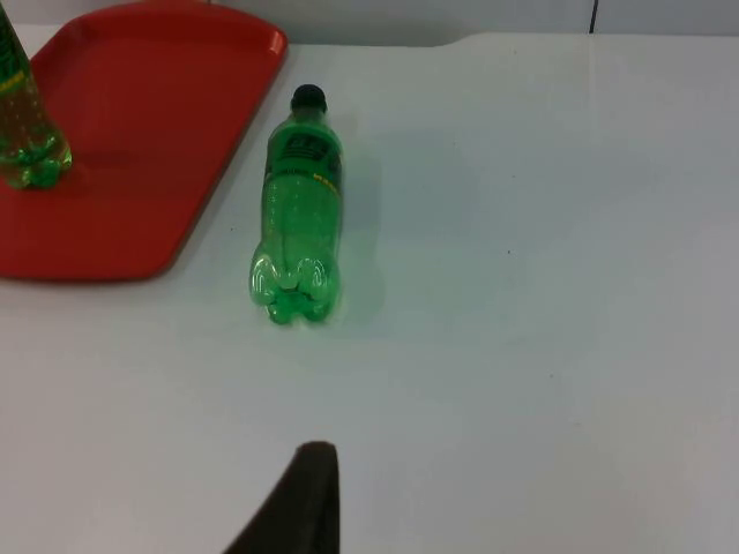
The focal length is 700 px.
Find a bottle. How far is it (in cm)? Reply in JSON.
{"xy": [293, 279], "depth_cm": 46.0}
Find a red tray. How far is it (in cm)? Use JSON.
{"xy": [152, 87], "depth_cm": 70.1}
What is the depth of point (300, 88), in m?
0.614
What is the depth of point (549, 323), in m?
0.483
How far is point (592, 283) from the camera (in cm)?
50.3
